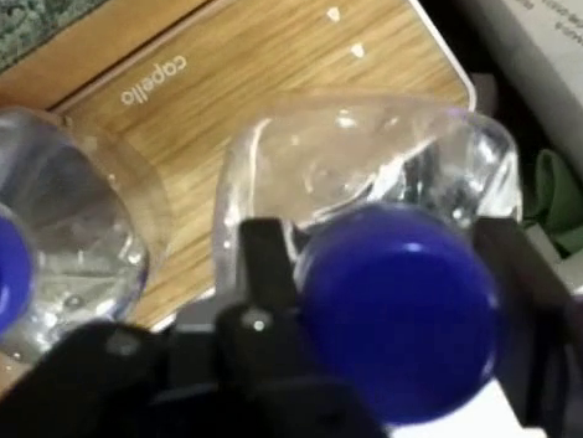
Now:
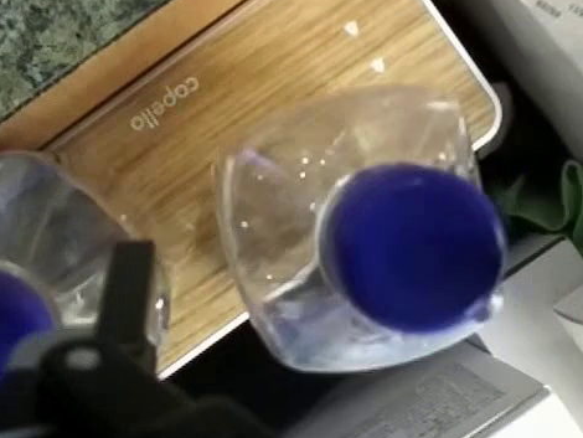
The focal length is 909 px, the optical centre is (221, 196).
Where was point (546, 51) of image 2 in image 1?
[520, 41]
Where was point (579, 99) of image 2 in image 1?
[551, 89]
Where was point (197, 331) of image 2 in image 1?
[178, 296]
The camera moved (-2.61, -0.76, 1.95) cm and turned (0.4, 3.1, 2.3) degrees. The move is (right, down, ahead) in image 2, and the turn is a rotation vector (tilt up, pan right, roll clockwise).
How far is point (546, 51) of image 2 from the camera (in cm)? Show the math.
Same point in image 1: (520, 41)
Lens distortion: small
Corrected for the turn = (520, 41) rotated by (-0.4, -3.1, -2.3) degrees = (460, 39)
Parallax in x = 460 − 546 = -86 px
Pixels from centre = 460 − 221 = 239 px
Depth = (focal length × move right − pixels from centre × move ahead) ÷ parallax = (909 × (-2.61) − 239 × 1.95) ÷ (-86) = (-2372.49 − 466.05) ÷ (-86) = -2838.54 ÷ (-86) = 33.0 cm
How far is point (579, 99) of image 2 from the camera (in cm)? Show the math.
Same point in image 1: (551, 89)
Lens distortion: small
Corrected for the turn = (551, 89) rotated by (-0.4, -3.1, -2.3) degrees = (492, 85)
Parallax in x = 492 − 579 = -87 px
Pixels from centre = 492 − 221 = 271 px
Depth = (focal length × move right − pixels from centre × move ahead) ÷ parallax = (909 × (-2.61) − 271 × 1.95) ÷ (-87) = (-2372.49 − 528.45) ÷ (-87) = -2900.94 ÷ (-87) = 33.3 cm
